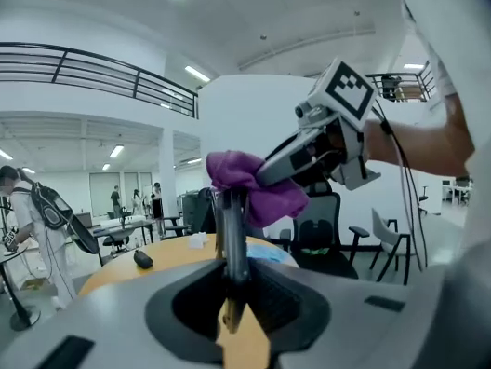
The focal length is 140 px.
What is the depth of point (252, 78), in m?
2.318
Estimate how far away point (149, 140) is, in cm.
335.7
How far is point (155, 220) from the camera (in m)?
2.962
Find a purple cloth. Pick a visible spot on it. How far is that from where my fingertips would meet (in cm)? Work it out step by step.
Where the fingertips would meet: at (244, 252), depth ≈ 11.0 cm
Purple cloth: at (230, 168), depth ≈ 17.0 cm
Ahead = object depth - fingertip depth = 17.0 - 11.0 = 6.0 cm
Right of the fingertips ≈ -1.4 cm
Down from the fingertips ≈ -7.8 cm
Distance = √(ahead² + right² + down²) = √(6.0² + (-1.4)² + (-7.8)²) = 9.9 cm
